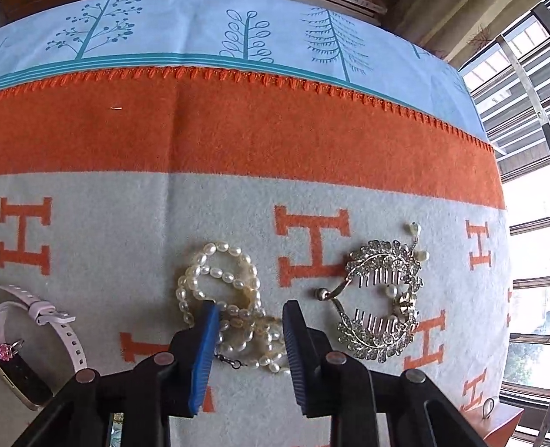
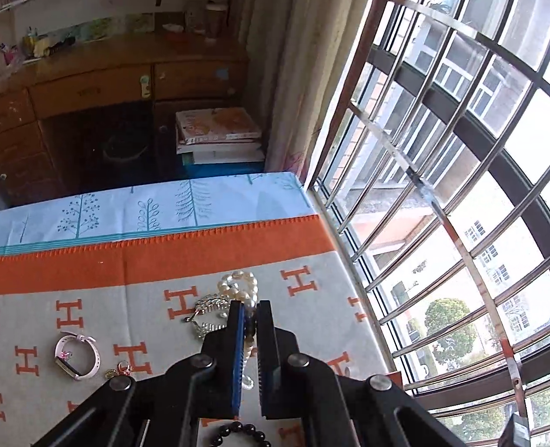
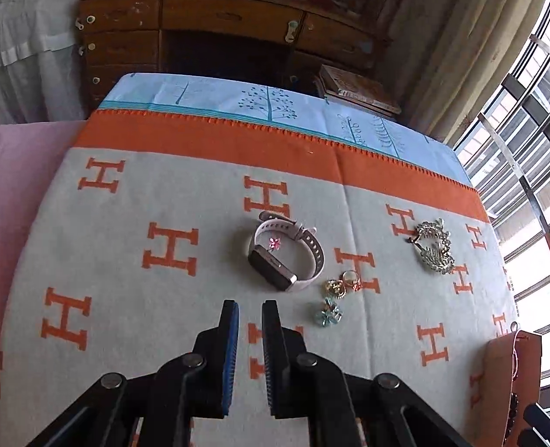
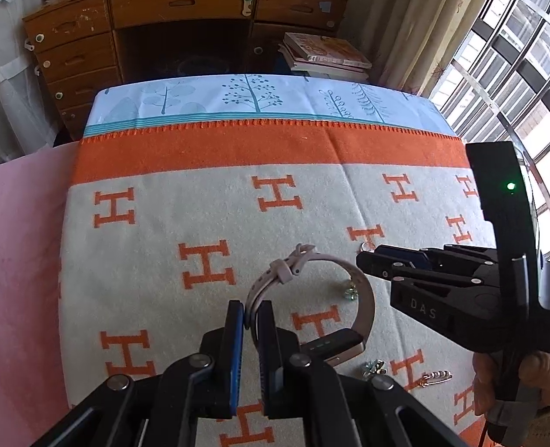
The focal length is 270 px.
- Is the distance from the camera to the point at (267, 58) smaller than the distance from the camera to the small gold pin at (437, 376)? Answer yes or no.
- No
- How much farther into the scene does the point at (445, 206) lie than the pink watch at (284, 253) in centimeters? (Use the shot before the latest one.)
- 11.7 cm
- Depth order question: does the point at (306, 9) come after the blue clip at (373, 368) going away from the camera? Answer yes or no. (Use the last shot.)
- Yes
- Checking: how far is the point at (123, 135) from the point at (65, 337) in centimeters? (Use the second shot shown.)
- 98.5 cm
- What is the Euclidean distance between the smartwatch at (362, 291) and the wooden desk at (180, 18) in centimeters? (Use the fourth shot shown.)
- 100.2 cm
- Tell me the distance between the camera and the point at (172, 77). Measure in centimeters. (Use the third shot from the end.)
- 83.9 cm
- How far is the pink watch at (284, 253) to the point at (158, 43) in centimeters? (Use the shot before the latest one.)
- 99.9 cm
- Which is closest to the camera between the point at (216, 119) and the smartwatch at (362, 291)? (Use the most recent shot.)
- The smartwatch at (362, 291)
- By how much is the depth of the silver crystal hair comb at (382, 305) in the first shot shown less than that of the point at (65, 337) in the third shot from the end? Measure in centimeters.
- 10.6 cm
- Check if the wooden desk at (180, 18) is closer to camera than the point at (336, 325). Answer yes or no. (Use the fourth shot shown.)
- No
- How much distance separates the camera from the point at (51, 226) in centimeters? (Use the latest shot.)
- 30.6 cm
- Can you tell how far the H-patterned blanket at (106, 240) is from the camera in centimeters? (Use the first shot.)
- 11.9 cm
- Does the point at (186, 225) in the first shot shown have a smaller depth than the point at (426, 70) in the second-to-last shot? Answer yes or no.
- Yes
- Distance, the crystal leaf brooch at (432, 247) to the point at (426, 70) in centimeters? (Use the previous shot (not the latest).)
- 69.8 cm
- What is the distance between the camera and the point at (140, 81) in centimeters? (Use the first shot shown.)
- 14.0 cm
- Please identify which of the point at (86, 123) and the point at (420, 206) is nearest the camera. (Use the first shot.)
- The point at (86, 123)
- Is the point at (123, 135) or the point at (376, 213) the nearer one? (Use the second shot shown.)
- The point at (376, 213)
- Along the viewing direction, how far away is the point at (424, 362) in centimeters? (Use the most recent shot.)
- 23.4 cm
